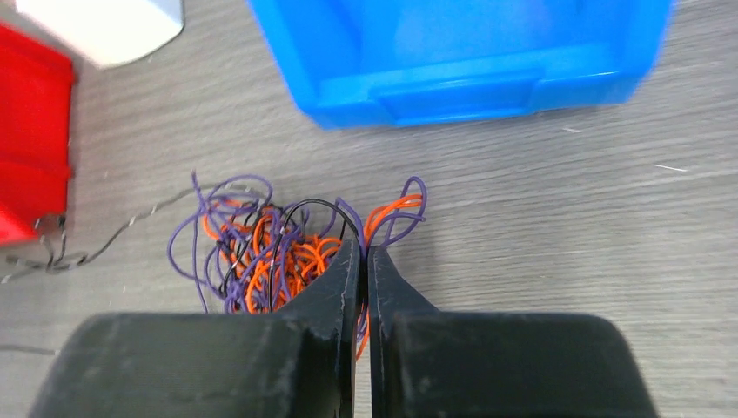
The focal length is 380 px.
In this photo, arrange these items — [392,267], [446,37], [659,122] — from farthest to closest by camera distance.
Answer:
[446,37]
[659,122]
[392,267]

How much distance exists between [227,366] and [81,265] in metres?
0.342

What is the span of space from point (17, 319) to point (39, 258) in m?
0.051

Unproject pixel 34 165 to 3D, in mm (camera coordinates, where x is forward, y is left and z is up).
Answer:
(285, 258, 34)

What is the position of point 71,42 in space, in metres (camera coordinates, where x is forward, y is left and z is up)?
(0.292, 0.235, 0.132)

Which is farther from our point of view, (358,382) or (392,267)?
(358,382)

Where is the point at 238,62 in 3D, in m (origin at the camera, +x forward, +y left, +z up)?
(0.278, 0.099, 0.110)

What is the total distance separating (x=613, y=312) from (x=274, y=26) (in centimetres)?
20.2

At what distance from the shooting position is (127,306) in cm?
27.3

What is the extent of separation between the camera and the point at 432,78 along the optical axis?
16.9cm

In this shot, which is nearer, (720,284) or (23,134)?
(720,284)

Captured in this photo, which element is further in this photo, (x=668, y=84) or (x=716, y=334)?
(x=668, y=84)

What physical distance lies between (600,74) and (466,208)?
89 mm

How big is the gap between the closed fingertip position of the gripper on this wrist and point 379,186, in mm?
83

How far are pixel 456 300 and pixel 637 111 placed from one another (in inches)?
5.27

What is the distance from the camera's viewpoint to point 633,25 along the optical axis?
132mm

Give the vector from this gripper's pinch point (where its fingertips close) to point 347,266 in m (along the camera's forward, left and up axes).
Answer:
(-0.033, 0.004, 0.000)

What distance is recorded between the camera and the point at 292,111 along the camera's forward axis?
0.255 meters

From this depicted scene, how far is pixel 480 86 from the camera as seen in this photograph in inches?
6.52

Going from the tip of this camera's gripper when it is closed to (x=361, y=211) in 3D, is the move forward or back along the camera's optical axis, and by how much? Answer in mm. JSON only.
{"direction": "forward", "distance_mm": 78}

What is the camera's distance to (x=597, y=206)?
188 millimetres

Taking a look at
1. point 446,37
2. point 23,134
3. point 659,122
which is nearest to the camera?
point 659,122

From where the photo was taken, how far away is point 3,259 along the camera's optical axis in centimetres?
32.5

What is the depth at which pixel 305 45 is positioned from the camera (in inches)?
6.77

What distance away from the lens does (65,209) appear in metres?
0.309

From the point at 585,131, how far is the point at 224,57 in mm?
251

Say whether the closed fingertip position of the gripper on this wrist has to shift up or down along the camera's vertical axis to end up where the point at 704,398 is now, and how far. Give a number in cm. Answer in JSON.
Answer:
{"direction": "down", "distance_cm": 6.5}
